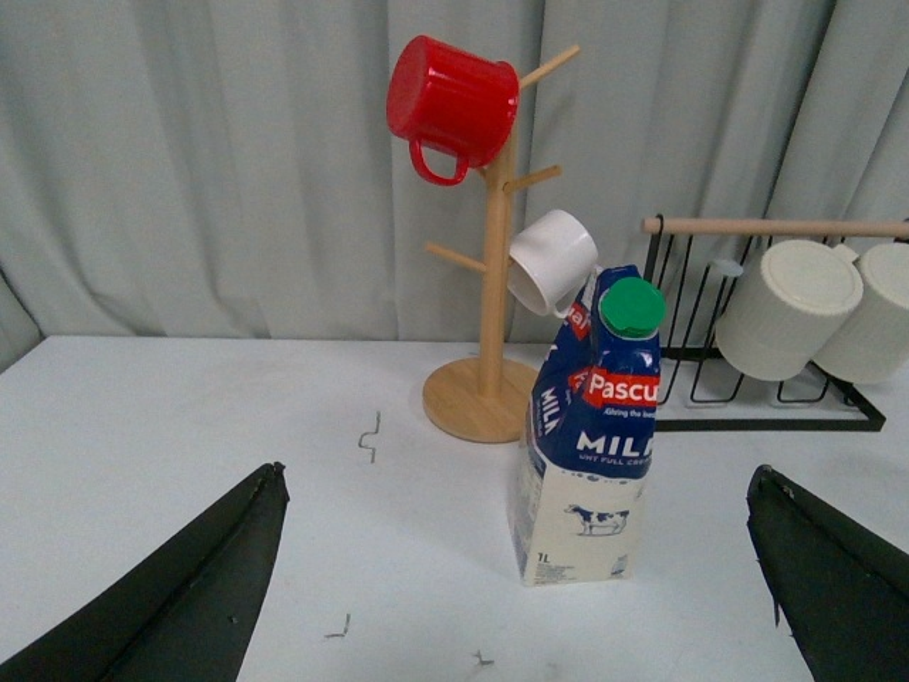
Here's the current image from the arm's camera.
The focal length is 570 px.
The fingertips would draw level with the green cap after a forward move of 18 centimetres.
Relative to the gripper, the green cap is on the right.
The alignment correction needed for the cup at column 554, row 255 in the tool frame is 7 centimetres to the right and 10 centimetres down.
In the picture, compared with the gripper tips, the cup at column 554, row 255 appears higher.
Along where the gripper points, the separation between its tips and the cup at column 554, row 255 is 37 centimetres.
